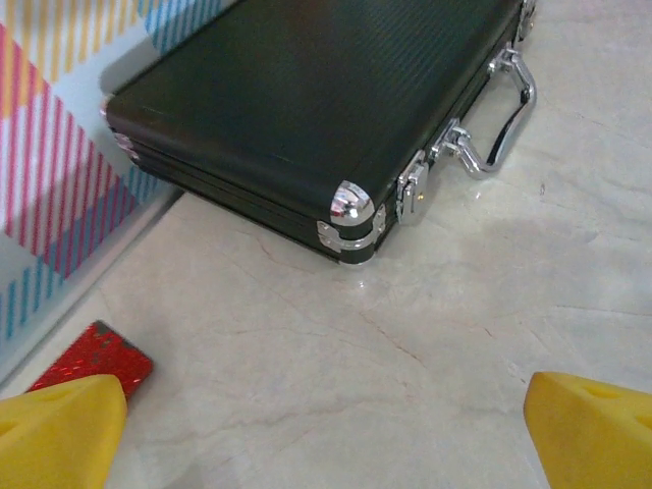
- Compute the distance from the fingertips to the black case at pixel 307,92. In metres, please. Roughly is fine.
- 0.19 m
